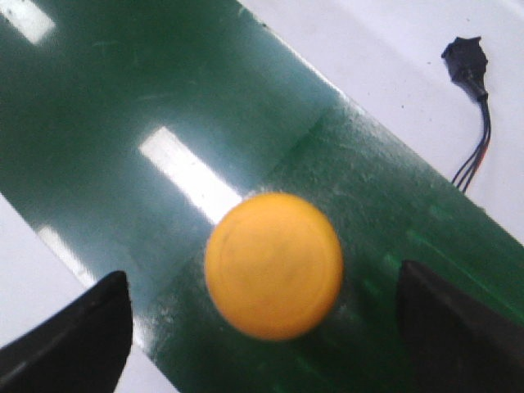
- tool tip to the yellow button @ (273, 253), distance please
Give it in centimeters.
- 1.3 cm
